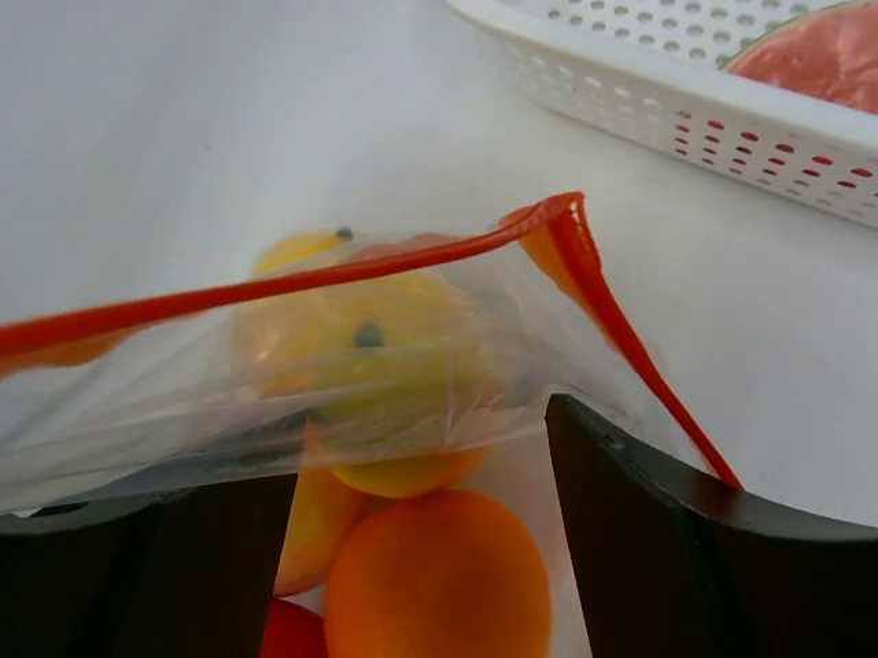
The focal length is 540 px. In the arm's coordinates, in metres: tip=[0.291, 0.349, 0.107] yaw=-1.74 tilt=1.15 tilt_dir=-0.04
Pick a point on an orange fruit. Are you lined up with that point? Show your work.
Orange fruit: at (439, 576)
Spot straight below the gripper: (485, 431)
Offset right in the picture ≈ -0.002 m
Offset up in the picture ≈ -0.048 m
Picture right, in the arm's axes = (cos(yaw), sin(yaw)) = (cos(-1.74), sin(-1.74)) = (-0.168, -0.986)
Picture up, in the arm's axes = (-sin(yaw), cos(yaw)) = (0.986, -0.168)
Move = offset right * picture right + offset up * picture up = -0.002 * (-0.168, -0.986) + (-0.048) * (0.986, -0.168) = (-0.047, 0.010) m
Goal = tip + move = (0.291, 0.349) + (-0.047, 0.010) = (0.244, 0.359) m
Distance to move = sqrt((-0.047)^2 + 0.010^2) = 0.048 m
Lined up (within 0.02 m)? 0.048 >= 0.02, so no
